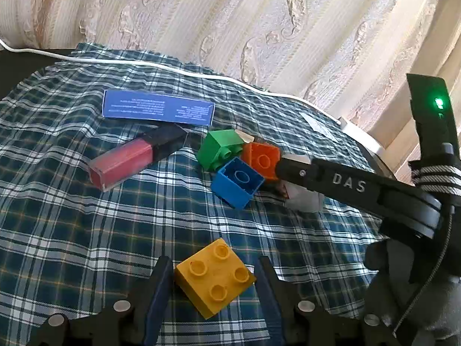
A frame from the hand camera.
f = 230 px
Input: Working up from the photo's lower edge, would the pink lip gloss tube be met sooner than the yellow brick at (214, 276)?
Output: no
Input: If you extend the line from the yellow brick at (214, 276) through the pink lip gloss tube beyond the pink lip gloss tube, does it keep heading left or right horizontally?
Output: left
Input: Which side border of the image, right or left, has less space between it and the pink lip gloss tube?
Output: left
